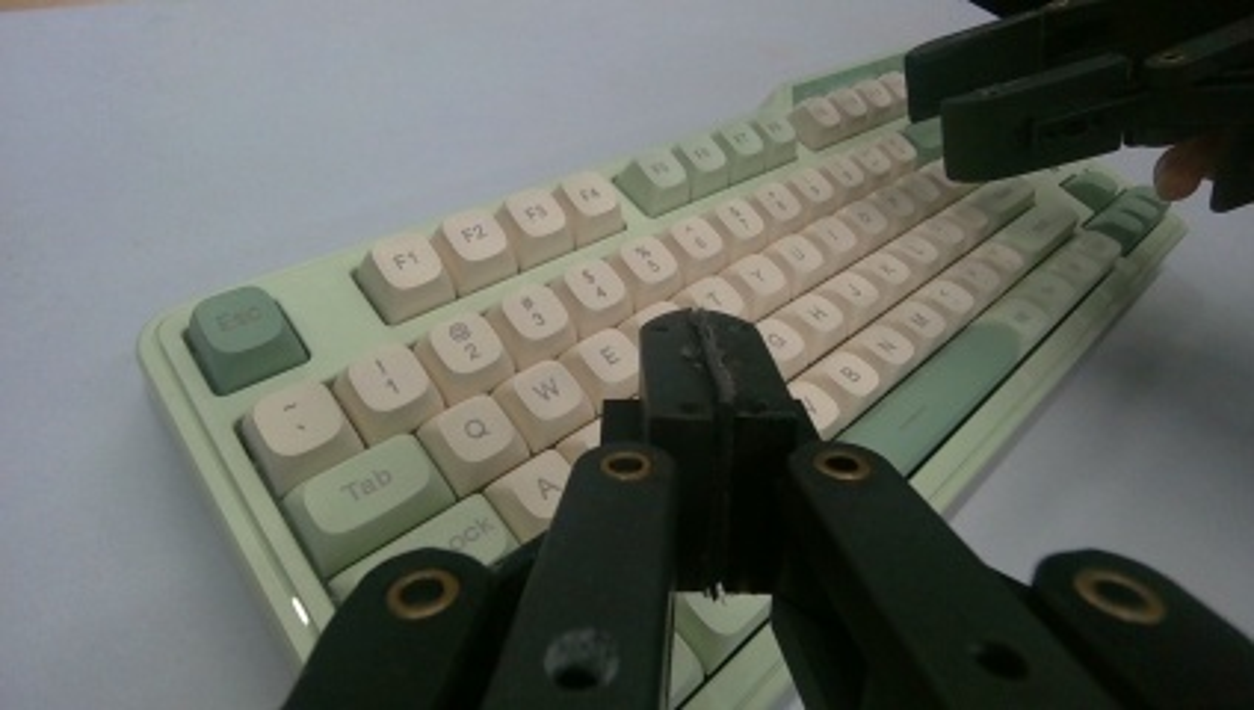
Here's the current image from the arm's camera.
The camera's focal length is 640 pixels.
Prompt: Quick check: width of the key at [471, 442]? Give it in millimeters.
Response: ~17 millimeters

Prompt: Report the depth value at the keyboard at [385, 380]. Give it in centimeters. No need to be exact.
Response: ~13 centimeters

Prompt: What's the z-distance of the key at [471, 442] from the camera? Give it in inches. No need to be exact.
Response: ~5 inches

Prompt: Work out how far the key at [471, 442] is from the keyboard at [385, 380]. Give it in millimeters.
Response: ~22 millimeters

